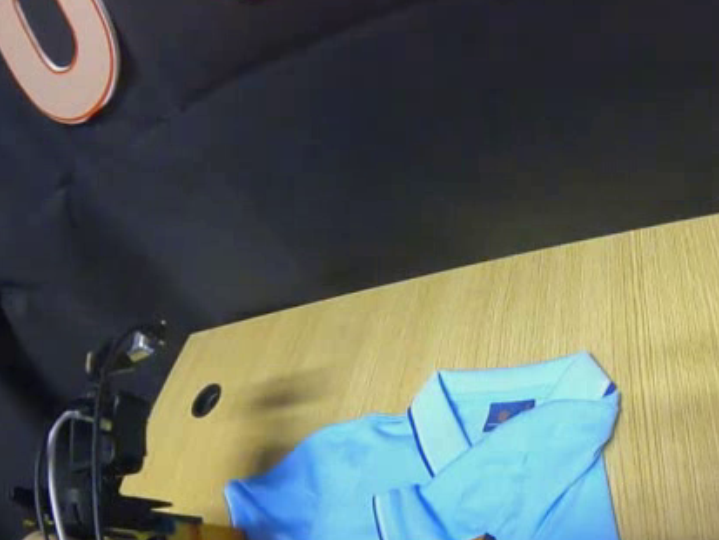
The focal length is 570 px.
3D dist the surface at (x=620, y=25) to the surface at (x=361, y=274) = 0.42 m
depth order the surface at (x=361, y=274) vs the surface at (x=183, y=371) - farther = the surface at (x=183, y=371)
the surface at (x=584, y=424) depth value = 0.34 m
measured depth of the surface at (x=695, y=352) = 0.35 m
